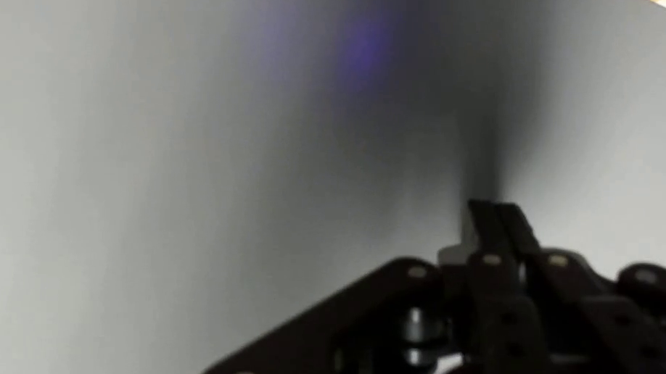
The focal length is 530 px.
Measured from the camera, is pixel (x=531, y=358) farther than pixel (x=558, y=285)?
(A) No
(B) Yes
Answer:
A
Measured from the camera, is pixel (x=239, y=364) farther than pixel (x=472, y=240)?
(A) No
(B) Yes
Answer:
A
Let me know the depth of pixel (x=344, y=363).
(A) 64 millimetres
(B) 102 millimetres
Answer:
B
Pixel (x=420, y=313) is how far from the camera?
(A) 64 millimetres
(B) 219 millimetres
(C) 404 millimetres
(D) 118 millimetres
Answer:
D
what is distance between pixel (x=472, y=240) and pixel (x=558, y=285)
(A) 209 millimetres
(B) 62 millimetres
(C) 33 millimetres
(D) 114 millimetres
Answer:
C
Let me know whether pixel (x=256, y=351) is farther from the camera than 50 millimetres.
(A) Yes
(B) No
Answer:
A
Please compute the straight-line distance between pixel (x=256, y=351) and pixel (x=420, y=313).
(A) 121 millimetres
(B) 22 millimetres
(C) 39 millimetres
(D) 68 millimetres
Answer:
C
